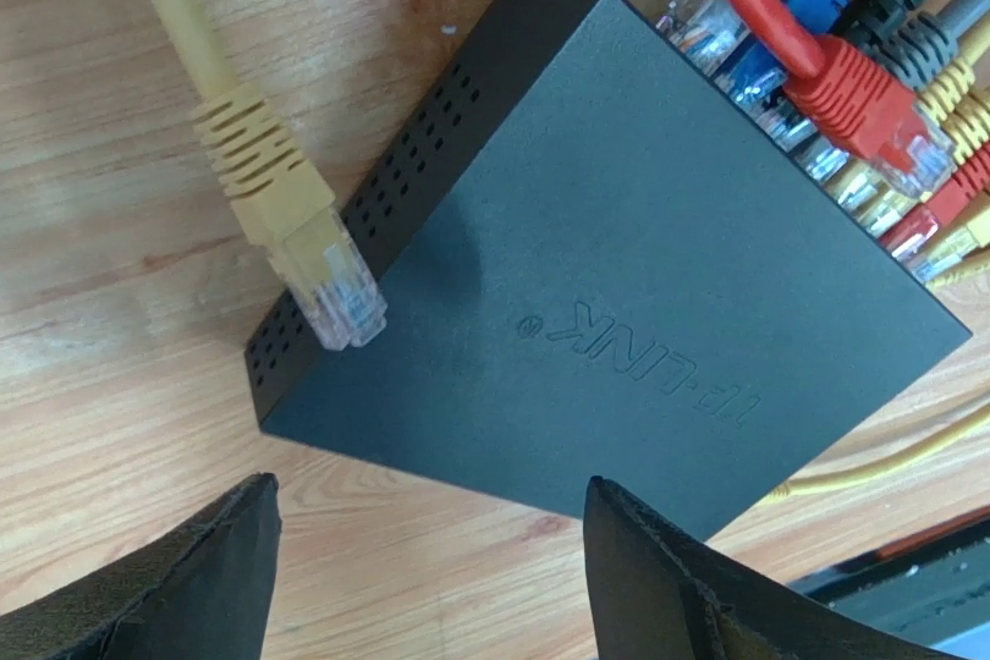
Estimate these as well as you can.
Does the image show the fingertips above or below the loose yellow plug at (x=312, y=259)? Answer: below
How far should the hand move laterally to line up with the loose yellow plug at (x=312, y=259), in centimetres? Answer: 1.9 cm left
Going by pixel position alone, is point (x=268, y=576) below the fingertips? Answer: yes
